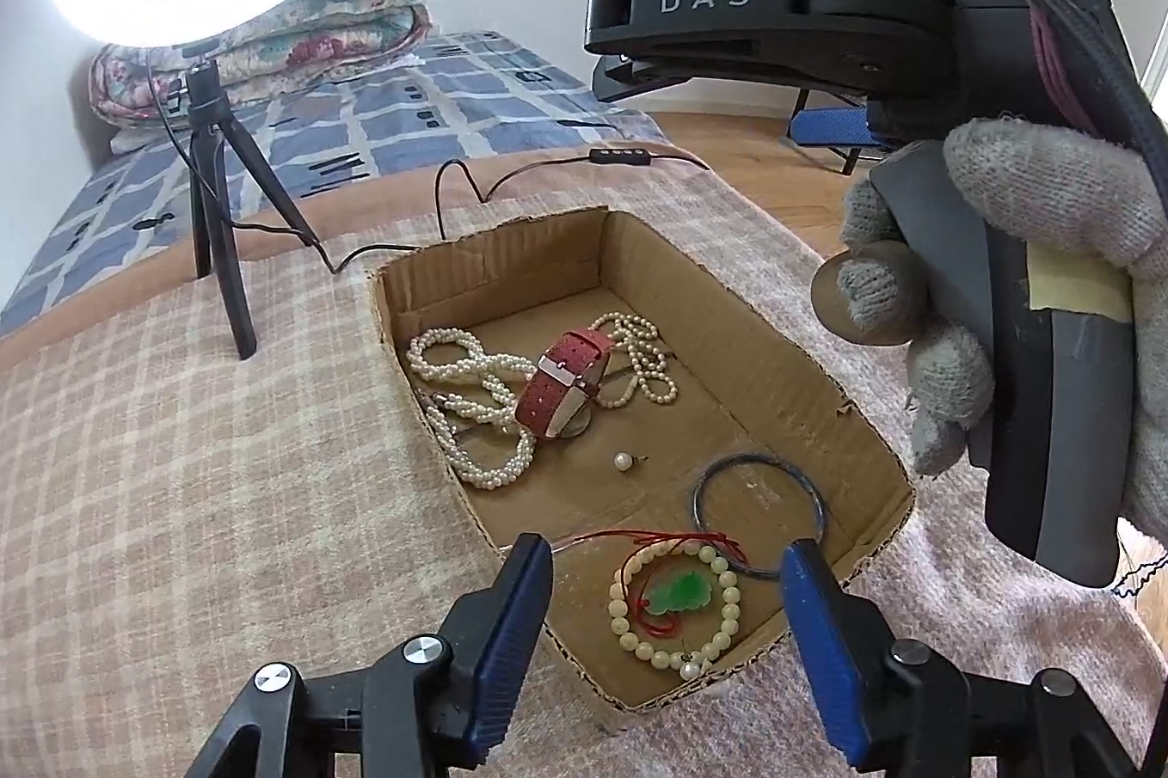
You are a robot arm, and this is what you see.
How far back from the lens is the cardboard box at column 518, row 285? 32.3 cm
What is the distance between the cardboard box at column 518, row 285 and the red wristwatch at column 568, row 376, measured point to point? 12.2 cm
